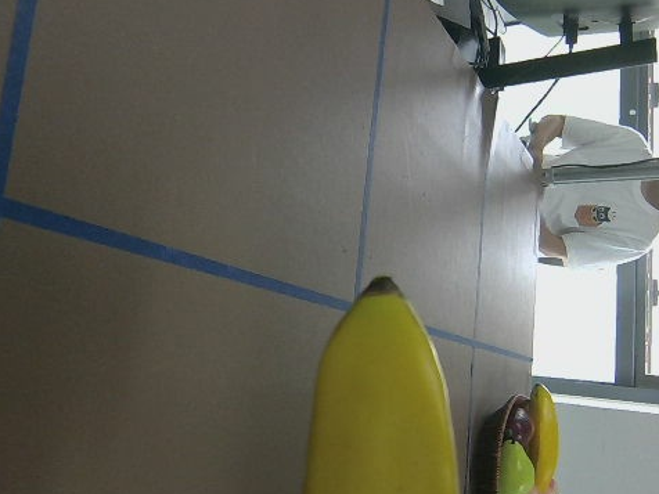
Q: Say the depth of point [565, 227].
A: about 226.0 centimetres
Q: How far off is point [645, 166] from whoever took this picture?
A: about 127.3 centimetres
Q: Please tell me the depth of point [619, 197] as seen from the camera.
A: about 223.5 centimetres
